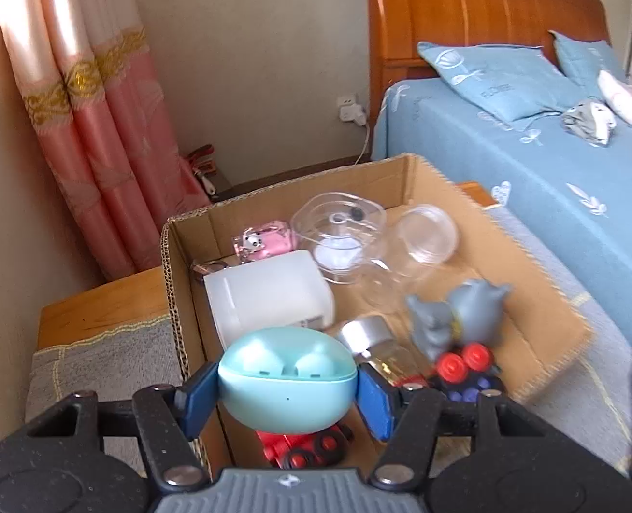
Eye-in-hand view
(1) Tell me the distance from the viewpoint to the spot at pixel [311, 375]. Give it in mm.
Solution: 131 millimetres.
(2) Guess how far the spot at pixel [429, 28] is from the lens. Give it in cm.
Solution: 99.7 centimetres.
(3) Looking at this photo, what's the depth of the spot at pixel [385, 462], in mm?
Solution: 63 millimetres.
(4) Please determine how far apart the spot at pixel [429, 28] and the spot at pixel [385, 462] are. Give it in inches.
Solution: 51.0 inches.
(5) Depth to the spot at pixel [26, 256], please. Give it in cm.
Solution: 33.9 centimetres.
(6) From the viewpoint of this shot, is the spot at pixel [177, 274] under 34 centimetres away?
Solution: Yes.
